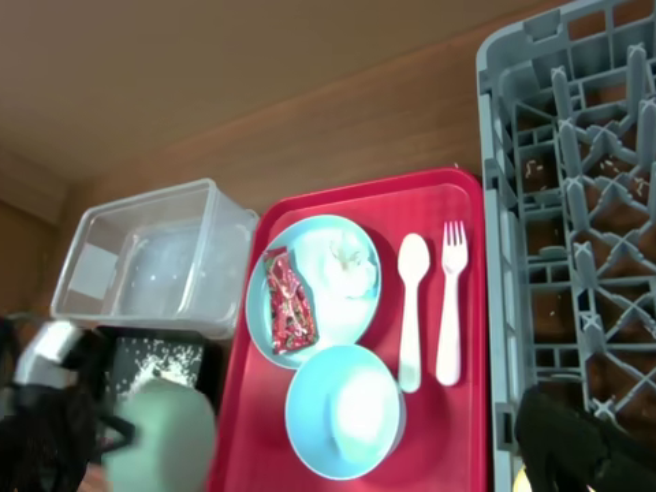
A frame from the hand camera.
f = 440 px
Q: Estimate the camera's range to pixel x=473, y=111. Measure in centimetres. No need to be exact.
A: Approx. 51 cm.
Q: Need depth of pixel x=325, y=142 from the camera. Measure in centimetres. No need to be exact.
A: Approx. 62 cm.
Q: What depth does the camera see pixel x=52, y=155 at, in centimetres? No need to be exact.
A: Approx. 91 cm.
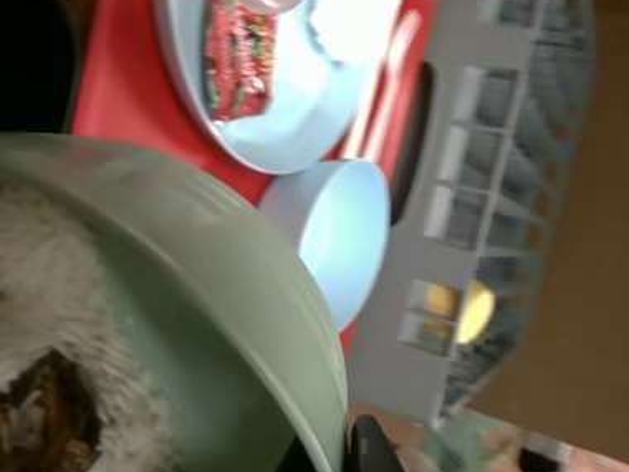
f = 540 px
Q: Estimate the camera's range to pixel x=499, y=378. Measure in centimetres. No need to be exact.
A: Approx. 102 cm.
Q: Need depth of pixel x=419, y=154 from the camera. Measure in centimetres. No need to be exact.
A: Approx. 47 cm.
Q: What depth does the camera see pixel x=348, y=65 at, in centimetres? No need to be exact.
A: Approx. 36 cm.
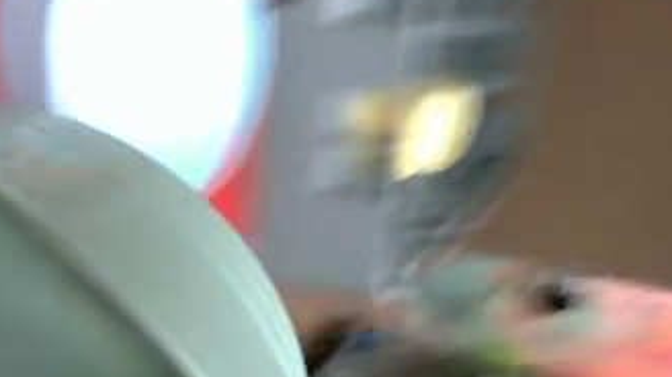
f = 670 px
Q: Estimate the camera's range to pixel x=638, y=263. Measure in centimetres. No need to be exact.
A: Approx. 93 cm.
Q: Need depth of pixel x=50, y=21 from the camera. Measure in centimetres. No need to be exact.
A: Approx. 22 cm.
Q: What depth does the camera see pixel x=353, y=23 at, in centimetres? No need to be exact.
A: Approx. 37 cm.
